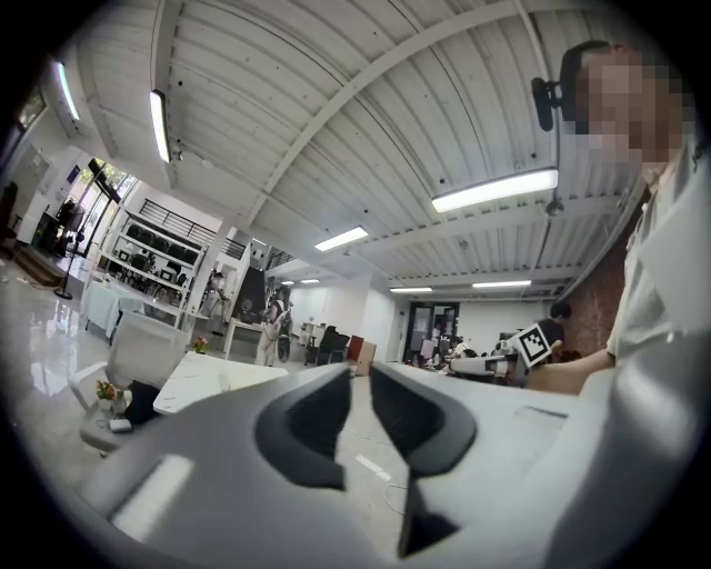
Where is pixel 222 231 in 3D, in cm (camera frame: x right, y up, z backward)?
(-296.8, 110.7, -297.3)

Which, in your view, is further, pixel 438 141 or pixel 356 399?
pixel 356 399

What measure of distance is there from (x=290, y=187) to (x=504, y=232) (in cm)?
337.6

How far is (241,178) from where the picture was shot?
6.770 ft

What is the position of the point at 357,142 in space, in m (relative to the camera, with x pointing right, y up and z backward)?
(-0.017, 1.462, -1.448)

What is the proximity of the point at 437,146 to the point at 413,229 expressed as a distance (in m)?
1.44

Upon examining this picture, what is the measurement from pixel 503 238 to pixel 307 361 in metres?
5.05

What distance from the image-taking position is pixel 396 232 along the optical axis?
286.7cm

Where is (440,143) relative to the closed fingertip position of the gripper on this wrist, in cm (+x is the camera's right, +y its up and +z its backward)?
(78.3, 139.8, -113.6)

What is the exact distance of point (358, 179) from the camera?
1.93 m

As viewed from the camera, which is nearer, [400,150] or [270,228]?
[400,150]

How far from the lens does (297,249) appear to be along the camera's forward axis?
4.25 metres

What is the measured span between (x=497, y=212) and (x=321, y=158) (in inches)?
92.19

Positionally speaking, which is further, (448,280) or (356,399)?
(448,280)

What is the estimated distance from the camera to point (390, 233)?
9.662 feet

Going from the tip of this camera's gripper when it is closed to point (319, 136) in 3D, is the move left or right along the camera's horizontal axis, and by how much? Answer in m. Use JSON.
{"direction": "left", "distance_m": 0.427}

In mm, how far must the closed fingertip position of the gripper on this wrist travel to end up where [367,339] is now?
4767

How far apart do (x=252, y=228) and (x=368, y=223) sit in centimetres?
274.8

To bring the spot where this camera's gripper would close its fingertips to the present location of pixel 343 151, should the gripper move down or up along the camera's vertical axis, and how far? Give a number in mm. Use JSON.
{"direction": "up", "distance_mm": 1514}

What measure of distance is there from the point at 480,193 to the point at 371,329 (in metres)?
4.20

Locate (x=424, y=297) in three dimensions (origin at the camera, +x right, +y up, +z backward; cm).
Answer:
(221.2, -50.1, -535.9)

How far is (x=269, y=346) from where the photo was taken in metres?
2.72

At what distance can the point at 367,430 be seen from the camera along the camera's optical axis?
1649 mm

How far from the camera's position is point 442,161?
142.6 cm

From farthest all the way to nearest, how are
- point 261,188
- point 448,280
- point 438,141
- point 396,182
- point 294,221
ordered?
point 448,280
point 294,221
point 261,188
point 396,182
point 438,141

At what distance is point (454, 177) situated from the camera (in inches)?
60.89

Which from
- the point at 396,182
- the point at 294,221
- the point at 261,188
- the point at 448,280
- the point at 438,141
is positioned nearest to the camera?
the point at 438,141
